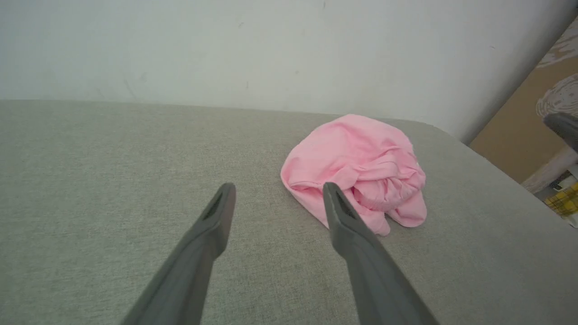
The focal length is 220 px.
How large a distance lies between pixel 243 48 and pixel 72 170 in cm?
40.4

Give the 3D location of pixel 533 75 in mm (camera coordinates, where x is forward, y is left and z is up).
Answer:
(811, -955, 319)

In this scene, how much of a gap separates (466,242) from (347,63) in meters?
0.495

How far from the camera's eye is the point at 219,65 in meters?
0.515

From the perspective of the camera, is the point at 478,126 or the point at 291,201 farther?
the point at 478,126

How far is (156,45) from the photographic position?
17.87 inches

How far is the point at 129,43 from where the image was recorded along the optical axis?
0.436 metres

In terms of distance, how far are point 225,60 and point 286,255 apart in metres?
0.462

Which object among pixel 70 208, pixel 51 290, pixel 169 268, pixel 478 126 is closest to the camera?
pixel 169 268

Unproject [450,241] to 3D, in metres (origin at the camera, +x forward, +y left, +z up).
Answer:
(0.268, -0.199, -0.102)

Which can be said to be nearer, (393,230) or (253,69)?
(393,230)

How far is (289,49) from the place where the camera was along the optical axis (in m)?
0.538

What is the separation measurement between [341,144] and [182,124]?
0.234 meters

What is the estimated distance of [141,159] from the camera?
0.832 feet

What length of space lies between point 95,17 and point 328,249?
554 mm

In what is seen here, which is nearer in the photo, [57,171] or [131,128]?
[57,171]

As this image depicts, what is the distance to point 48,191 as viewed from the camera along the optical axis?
0.648 ft

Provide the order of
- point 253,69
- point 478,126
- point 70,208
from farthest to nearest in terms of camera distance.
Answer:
point 478,126 > point 253,69 > point 70,208

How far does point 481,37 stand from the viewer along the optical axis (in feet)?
2.230

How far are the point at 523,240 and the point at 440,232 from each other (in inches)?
6.32

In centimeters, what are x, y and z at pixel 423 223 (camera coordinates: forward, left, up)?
(27.7, -17.0, -8.3)

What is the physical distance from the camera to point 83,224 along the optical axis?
0.595 feet

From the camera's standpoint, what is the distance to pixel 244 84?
563mm
